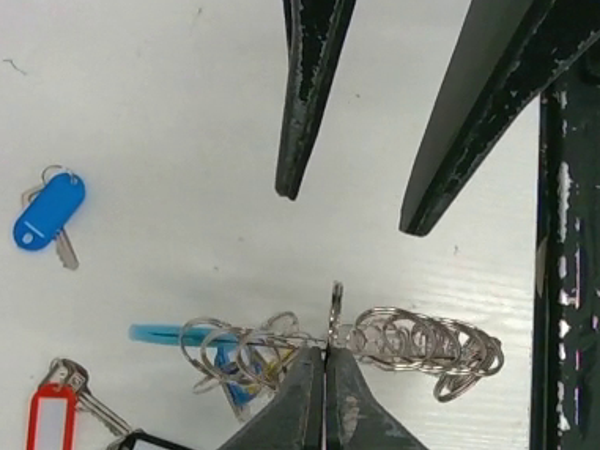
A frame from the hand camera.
Would turning the camera left swing it away from or toward the blue-tagged key seen at (46,216)? Format: JSON
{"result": "toward"}
Trimming the image upward from its lower edge, which of the blue-tagged key seen at (46,216) or the red-tagged key seen at (52,405) is the last to be trimmed off? Format: JSON
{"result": "the blue-tagged key"}
To centre the red-tagged key seen at (52,405) in the photo, should the red-tagged key seen at (52,405) be slid left or right, as seen from the camera? Format: JSON
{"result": "right"}
